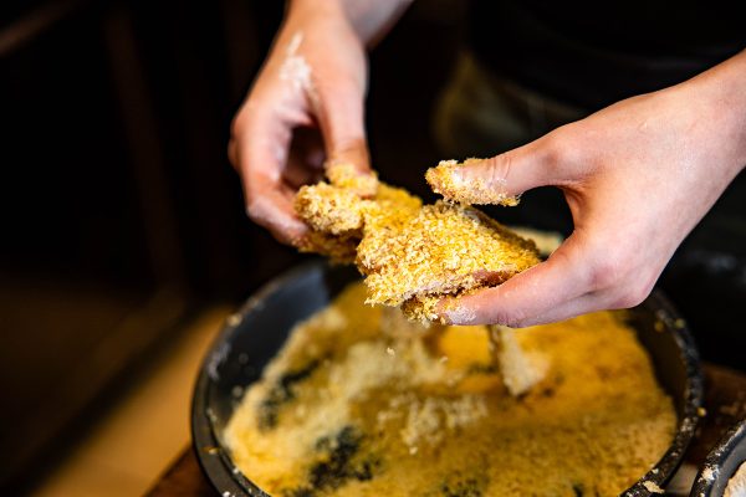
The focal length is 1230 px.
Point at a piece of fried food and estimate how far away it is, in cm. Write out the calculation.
Position in the image: (412, 244)
Edges: (297, 211), (538, 261)
Span in pixels = √((538 - 297)² + (261 - 211)²) = 246 px
Real span ≈ 10.5 cm
Depth = focal length · real span / span in pixels = 1230 · 10.5 / 246 = 52.5 cm
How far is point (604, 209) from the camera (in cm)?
49.4
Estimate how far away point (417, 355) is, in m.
0.639
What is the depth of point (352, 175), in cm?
58.1
